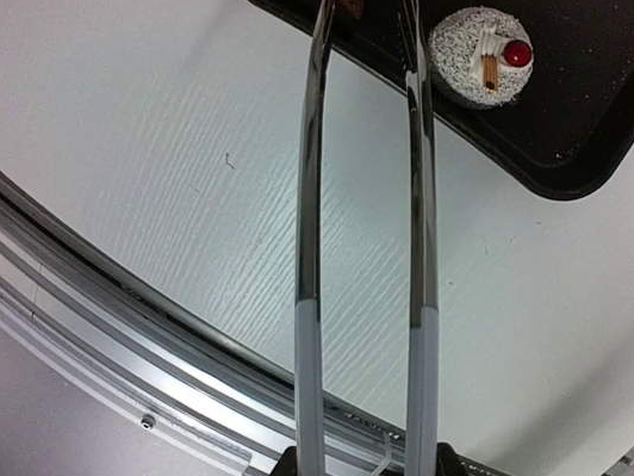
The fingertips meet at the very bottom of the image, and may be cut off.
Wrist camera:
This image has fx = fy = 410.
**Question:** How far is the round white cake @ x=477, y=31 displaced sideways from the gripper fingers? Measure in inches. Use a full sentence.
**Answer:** The TCP must translate sideways to align with the round white cake @ x=477, y=31, by 2.0 inches right.

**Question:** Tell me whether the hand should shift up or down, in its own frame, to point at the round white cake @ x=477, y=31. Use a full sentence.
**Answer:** To aim directly at the round white cake @ x=477, y=31, the end effector must shift, in its own frame, up.

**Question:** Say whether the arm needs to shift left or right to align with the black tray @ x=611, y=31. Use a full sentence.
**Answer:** From the hand's current position, the black tray @ x=611, y=31 is to the right.

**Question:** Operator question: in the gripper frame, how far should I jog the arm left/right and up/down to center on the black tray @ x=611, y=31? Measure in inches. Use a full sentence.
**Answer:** The sideways and vertical offset from the gripper's axis to the black tray @ x=611, y=31 is 5.7 inches right and 4.9 inches up.

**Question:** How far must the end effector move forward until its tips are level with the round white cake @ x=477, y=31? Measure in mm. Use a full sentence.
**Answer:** The approach-axis offset between the TCP and the round white cake @ x=477, y=31 is 138 millimeters.

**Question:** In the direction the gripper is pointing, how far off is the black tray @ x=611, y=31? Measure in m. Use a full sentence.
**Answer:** For the fingertips to be even with the black tray @ x=611, y=31, the arm must advance 0.168 meters.

